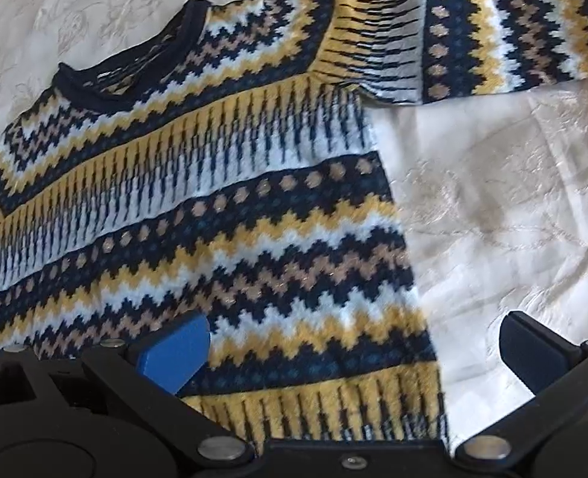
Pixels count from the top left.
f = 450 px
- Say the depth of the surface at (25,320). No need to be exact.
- About 33 cm.
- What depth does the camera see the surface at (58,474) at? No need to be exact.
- About 5 cm.
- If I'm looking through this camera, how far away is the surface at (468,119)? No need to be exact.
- About 26 cm.
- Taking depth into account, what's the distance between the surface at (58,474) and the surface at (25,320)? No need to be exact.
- About 34 cm.
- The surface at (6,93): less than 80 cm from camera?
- Yes.
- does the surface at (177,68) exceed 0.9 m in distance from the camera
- No.
